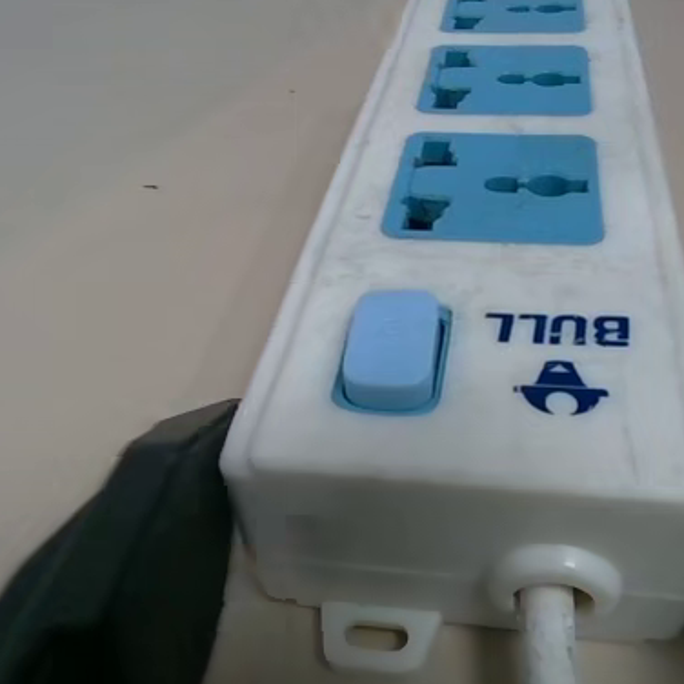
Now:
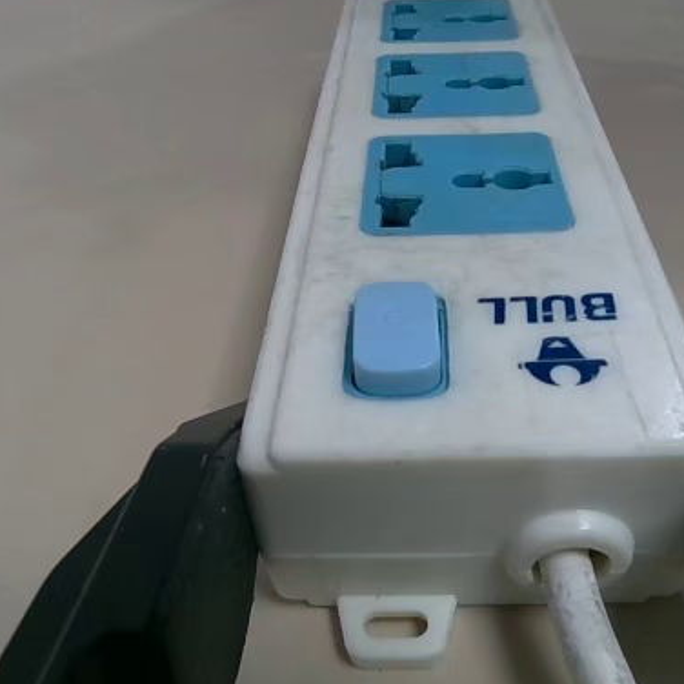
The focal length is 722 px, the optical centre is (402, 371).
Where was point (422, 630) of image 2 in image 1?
moved
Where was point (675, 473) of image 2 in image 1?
moved
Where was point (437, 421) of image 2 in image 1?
moved
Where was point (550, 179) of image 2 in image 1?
moved
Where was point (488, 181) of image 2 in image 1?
moved
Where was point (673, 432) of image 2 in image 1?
moved
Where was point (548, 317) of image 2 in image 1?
moved
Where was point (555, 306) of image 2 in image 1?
moved
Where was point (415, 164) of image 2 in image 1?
moved
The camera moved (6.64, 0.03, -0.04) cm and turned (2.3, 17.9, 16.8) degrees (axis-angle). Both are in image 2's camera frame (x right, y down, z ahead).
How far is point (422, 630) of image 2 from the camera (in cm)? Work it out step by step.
In image 1: it moved, so can't triangulate
Depth: about 9.8 cm
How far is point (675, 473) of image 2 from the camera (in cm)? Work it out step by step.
In image 1: it moved, so can't triangulate
Depth: about 7.9 cm
